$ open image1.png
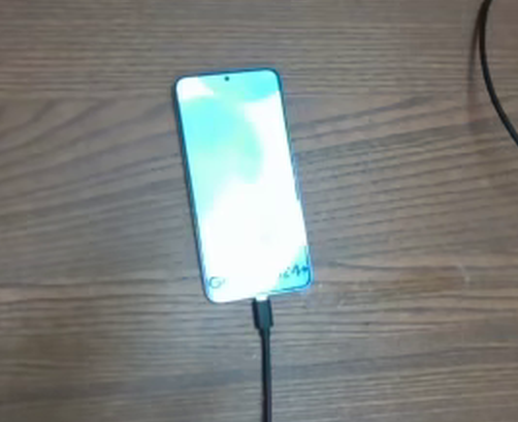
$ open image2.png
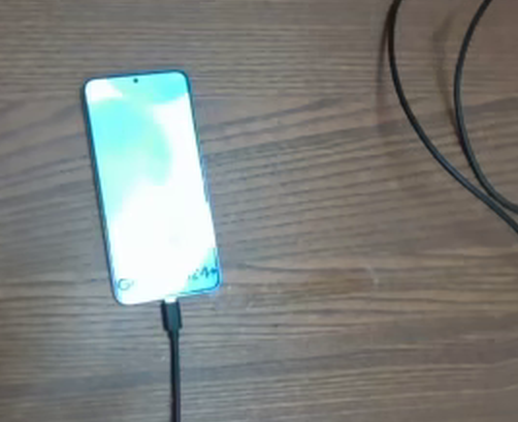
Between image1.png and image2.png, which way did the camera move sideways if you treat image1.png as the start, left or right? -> right
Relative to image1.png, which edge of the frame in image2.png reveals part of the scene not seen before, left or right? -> right
